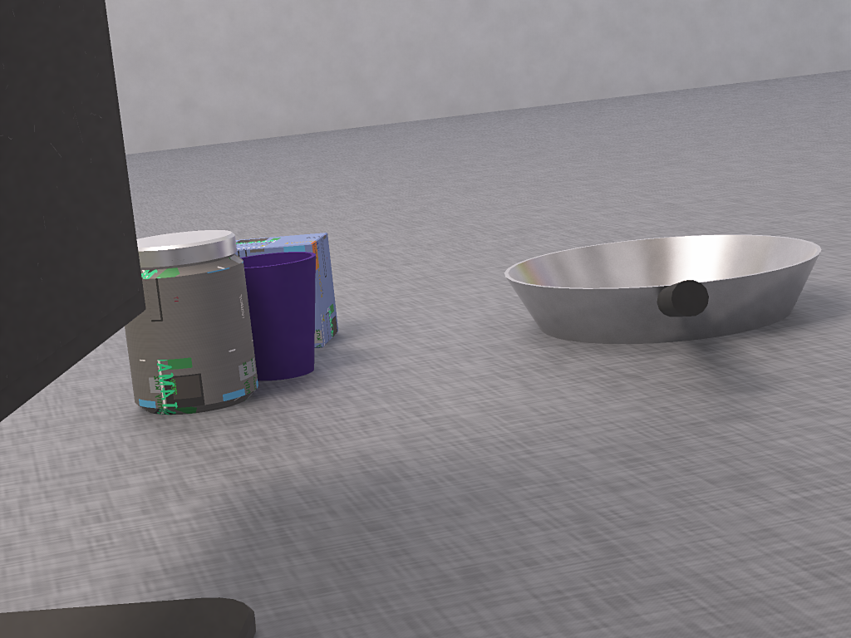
The surface at column 782, row 471 is how far from the camera? Report lengths in metres. Reply in plain English.
I'd estimate 0.807 m.
Guess how far the pan at pixel column 653, row 303 is from the lens. Report lengths in metres. Reply in plain English.
Estimated at 1.122 m.
Compute the depth of the cup at pixel column 282, row 312 in camera coordinates. Report lengths in metres. Reply in plain English.
Estimated at 1.135 m.
How far does the jar at pixel column 191, row 326 lie from the point of view of this shot? Report lengths in metres. Reply in plain English.
1.054 m from the camera.
